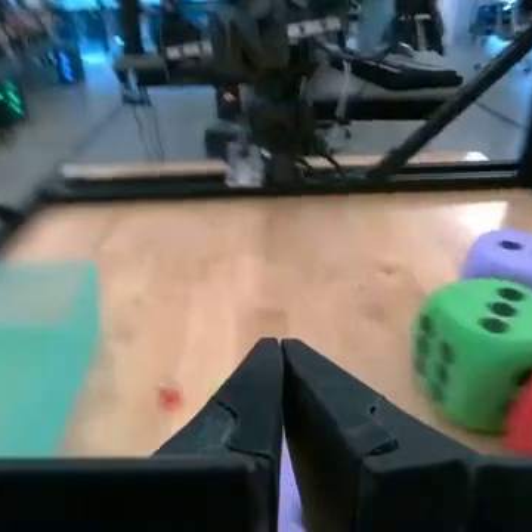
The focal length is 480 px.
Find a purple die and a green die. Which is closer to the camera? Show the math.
Purple die: pixel (515, 256), depth ≈ 37.0 cm
Green die: pixel (491, 330), depth ≈ 29.8 cm
Compare the depths: 29.8 < 37.0
Closer: green die
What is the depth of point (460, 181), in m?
0.69
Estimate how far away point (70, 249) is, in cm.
58.8
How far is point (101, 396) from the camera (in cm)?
37.3
